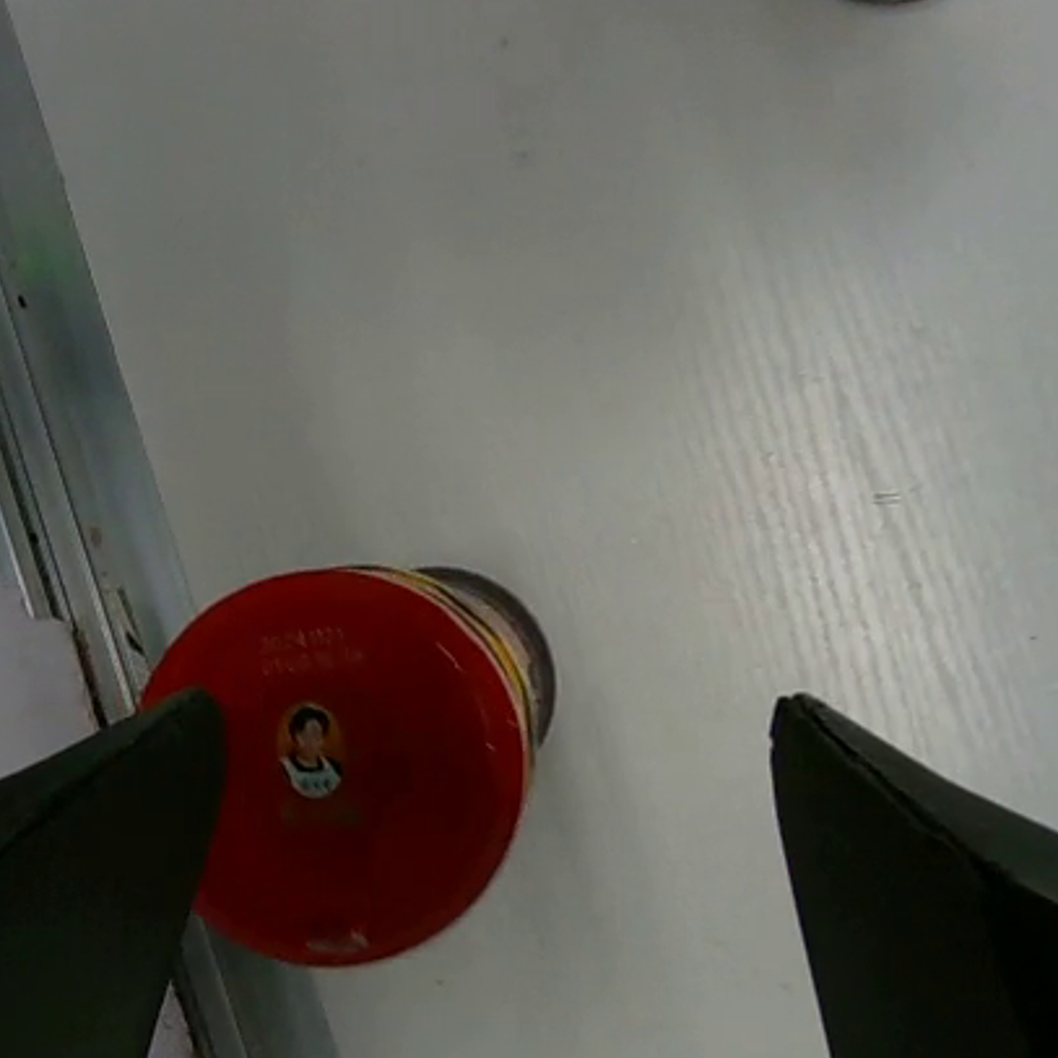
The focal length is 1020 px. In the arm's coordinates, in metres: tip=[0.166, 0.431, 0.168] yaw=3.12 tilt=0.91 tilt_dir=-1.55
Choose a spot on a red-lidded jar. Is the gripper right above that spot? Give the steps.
Red-lidded jar: pixel (386, 695)
Where the gripper would land: (502, 708)
Offset right in the picture ~ -0.018 m
Offset up in the picture ~ 0.002 m
Picture right, in the arm's axes = (cos(yaw), sin(yaw)) = (cos(3.12), sin(3.12)) = (-1.000, 0.022)
Picture up, in the arm's axes = (-sin(yaw), cos(yaw)) = (-0.022, -1.000)
Move = offset right * picture right + offset up * picture up = -0.018 * (-1.000, 0.022) + 0.002 * (-0.022, -1.000) = (0.018, -0.002) m
New position = tip + move = (0.166, 0.431) + (0.018, -0.002) = (0.184, 0.429) m
Length of the move = sqrt(0.018**2 + (-0.002)**2) = 0.018 m
Lined up (within 0.02 m)? 0.018 < 0.02, so yes
